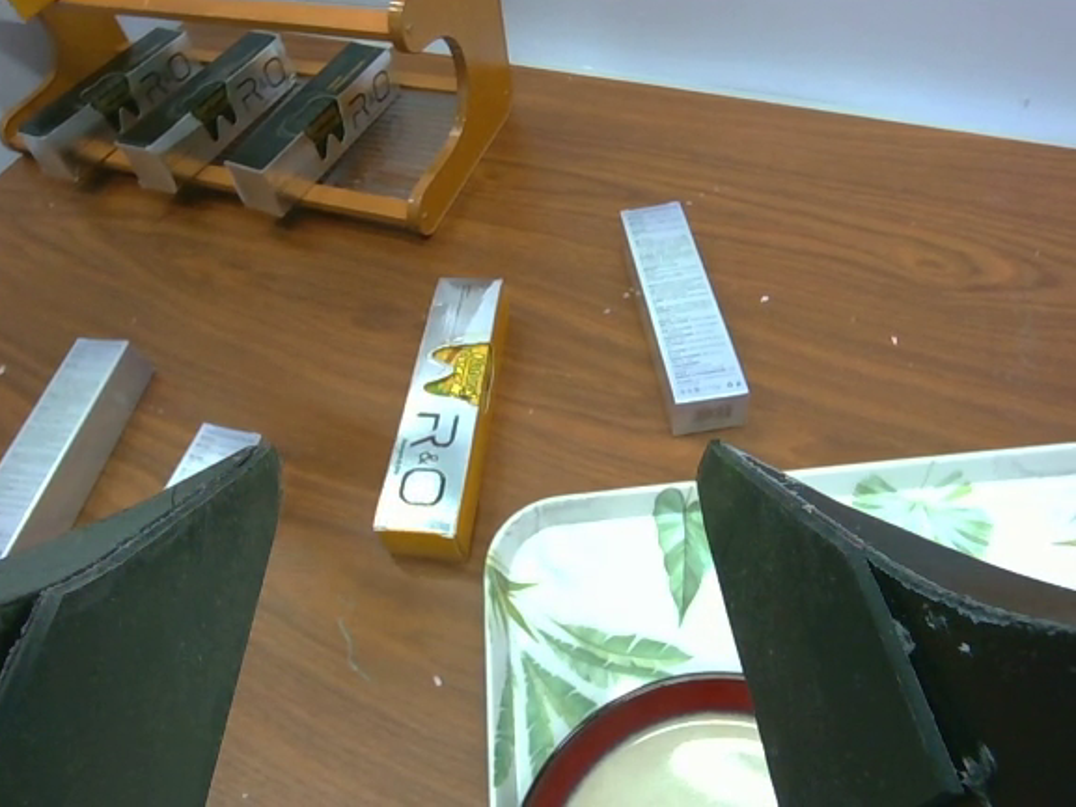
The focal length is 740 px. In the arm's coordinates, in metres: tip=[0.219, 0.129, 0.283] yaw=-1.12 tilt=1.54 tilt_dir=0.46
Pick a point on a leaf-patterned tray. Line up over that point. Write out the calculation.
Leaf-patterned tray: at (605, 602)
Where the gripper would land: (571, 727)
Error right in the image: about 0.020 m
Error up in the image: about 0.066 m
Image right, in the arm's axes = (cos(yaw), sin(yaw)) = (cos(-1.12), sin(-1.12)) = (0.436, -0.900)
Image up, in the arm's axes = (-sin(yaw), cos(yaw)) = (0.900, 0.436)
Move = error right * image right + error up * image up = 0.020 * (0.436, -0.900) + 0.066 * (0.900, 0.436) = (0.068, 0.011) m
Target = tip + move = (0.219, 0.129) + (0.068, 0.011) = (0.287, 0.140) m
Length of the move = sqrt(0.068^2 + 0.011^2) = 0.069 m
Lined up to begin with (within 0.02 m)? 0.069 >= 0.02, so no
